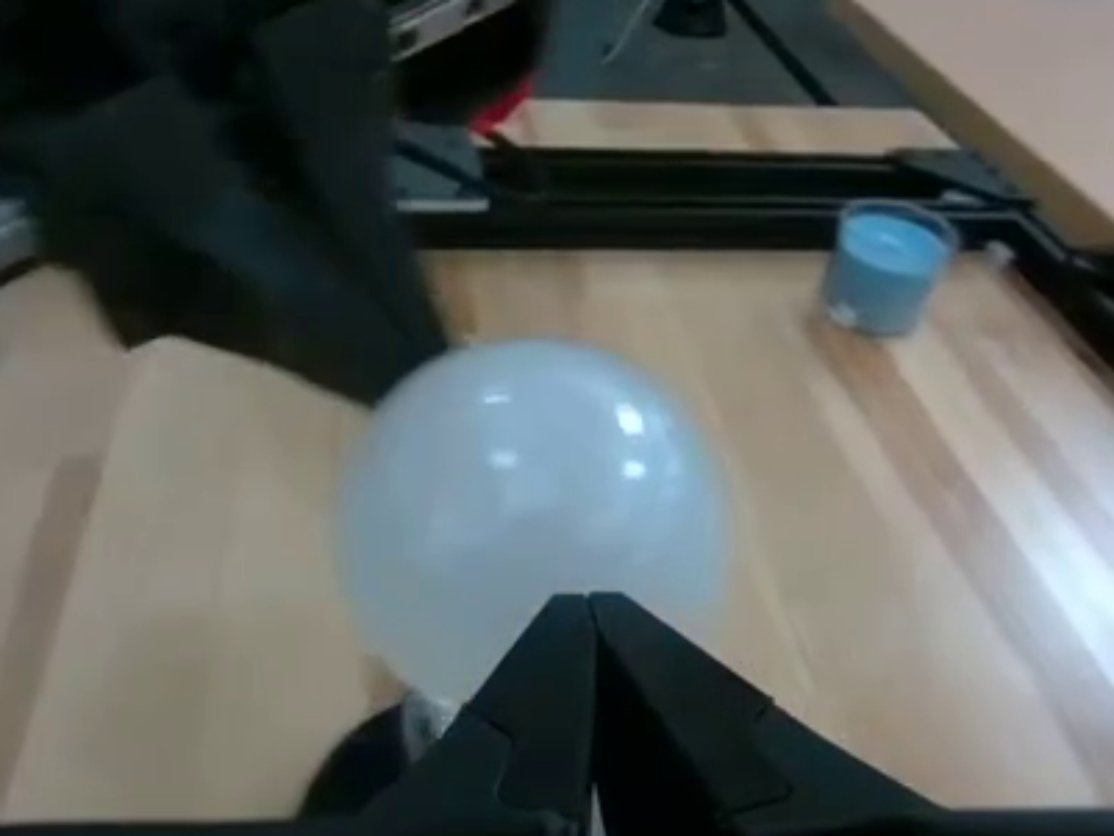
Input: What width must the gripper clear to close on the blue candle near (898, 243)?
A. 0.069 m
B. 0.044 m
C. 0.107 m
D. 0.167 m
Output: B. 0.044 m
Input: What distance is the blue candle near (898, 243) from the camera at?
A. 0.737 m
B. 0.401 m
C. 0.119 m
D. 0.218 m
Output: B. 0.401 m
